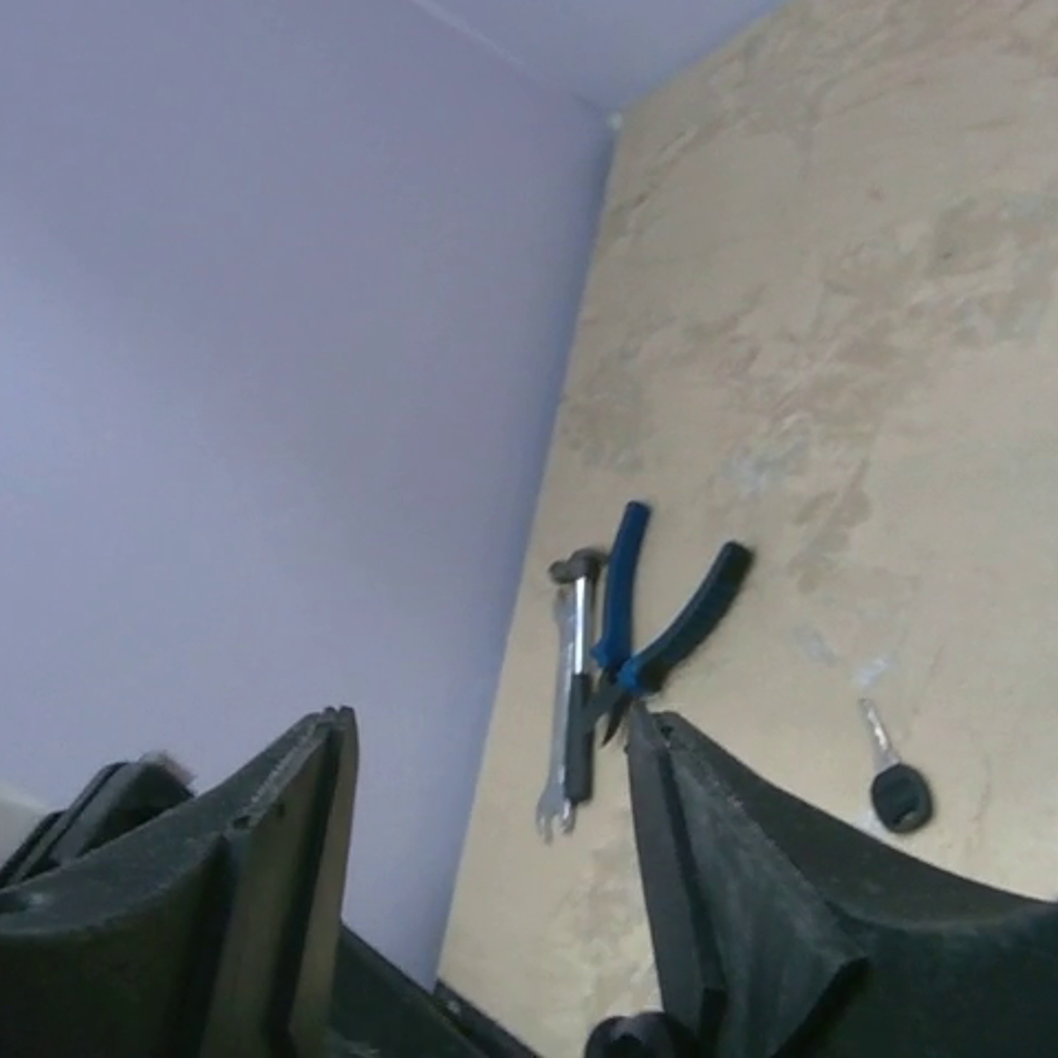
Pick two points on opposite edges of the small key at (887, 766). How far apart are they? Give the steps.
Real size ≈ 6.4 cm
Endpoints: (859, 700), (915, 829)
Size in the image = √((915 − 859)² + (829 − 700)²) = 141 px
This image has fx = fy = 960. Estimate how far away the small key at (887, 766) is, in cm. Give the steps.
Depth = focal length × real size / size in the image = 960 × 6.4 / 141 = 43.6 cm
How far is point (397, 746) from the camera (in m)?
0.708
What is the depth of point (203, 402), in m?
0.652
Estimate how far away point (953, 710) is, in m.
0.408
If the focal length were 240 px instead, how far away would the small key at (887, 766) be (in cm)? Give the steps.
Depth = focal length × real size / size in the image = 240 × 6.4 / 141 = 10.9 cm
